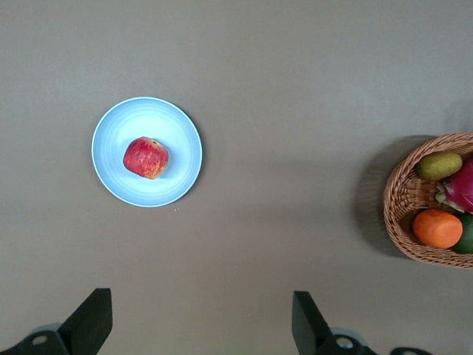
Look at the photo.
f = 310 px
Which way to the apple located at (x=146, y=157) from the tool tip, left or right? left
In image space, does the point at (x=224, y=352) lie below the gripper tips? yes
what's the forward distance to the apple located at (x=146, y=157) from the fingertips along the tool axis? 351mm
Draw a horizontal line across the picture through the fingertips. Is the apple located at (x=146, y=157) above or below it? above
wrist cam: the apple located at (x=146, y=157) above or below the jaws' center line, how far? up: 90mm
